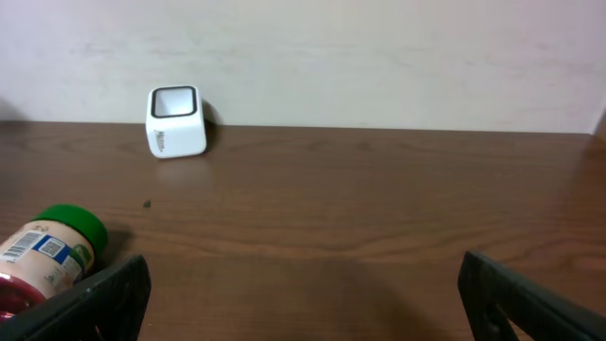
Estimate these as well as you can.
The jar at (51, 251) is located 10.0 inches from the end effector's fingertips.
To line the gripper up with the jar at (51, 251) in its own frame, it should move 7.9 inches to the left and 3.6 inches down.
